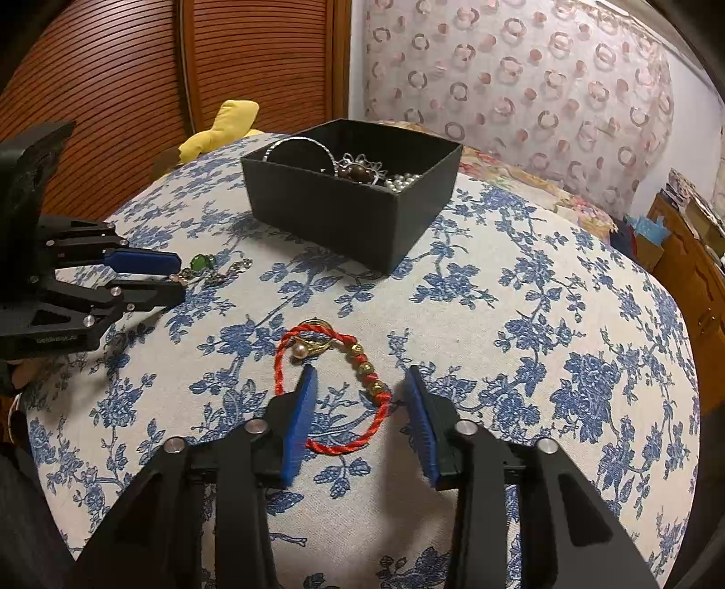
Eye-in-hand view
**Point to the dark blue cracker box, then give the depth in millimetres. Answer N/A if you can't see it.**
N/A

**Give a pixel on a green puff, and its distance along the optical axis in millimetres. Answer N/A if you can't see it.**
N/A

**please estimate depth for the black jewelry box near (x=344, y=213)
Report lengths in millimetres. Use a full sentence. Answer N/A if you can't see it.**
From the lens, the black jewelry box near (x=344, y=213) is about 155 millimetres away.

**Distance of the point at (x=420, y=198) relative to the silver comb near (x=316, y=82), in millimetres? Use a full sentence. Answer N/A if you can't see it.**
N/A

